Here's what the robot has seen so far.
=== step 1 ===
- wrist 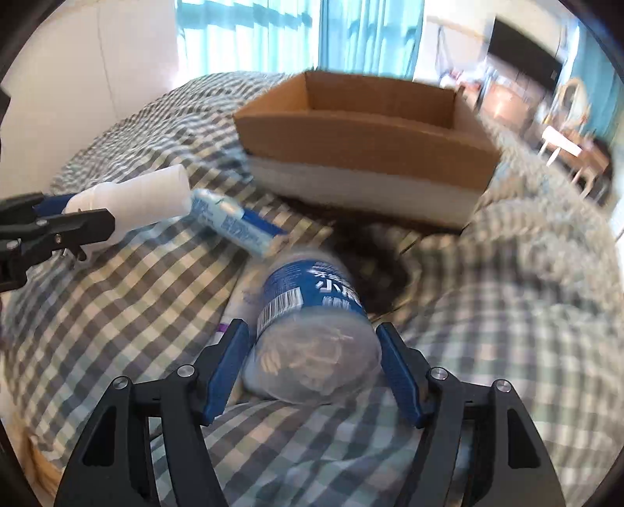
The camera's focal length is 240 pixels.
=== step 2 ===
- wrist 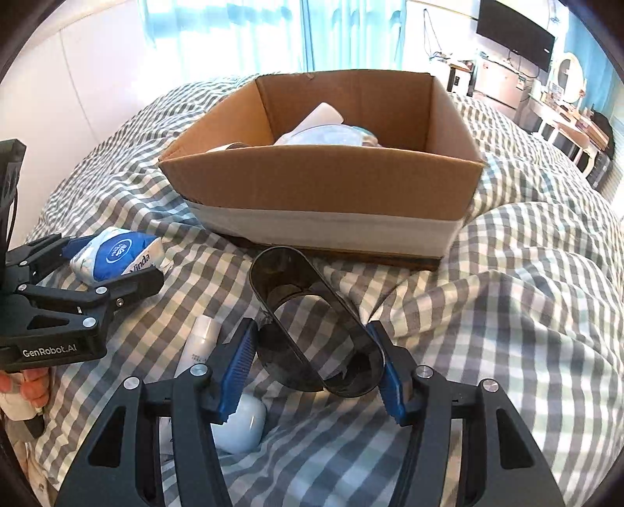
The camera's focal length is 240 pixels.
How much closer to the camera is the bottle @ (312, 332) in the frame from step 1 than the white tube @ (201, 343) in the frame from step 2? 43 millimetres
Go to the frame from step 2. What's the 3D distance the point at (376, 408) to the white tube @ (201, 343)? 120 millimetres
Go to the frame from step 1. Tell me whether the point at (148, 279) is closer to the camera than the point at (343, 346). no
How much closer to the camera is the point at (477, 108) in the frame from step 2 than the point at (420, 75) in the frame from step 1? 1118 millimetres
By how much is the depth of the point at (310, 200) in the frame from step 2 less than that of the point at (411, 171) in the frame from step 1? 25 millimetres
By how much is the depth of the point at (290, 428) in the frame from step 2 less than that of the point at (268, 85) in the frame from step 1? 350 millimetres
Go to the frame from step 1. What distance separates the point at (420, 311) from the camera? 163 millimetres
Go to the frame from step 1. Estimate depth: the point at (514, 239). 147 millimetres
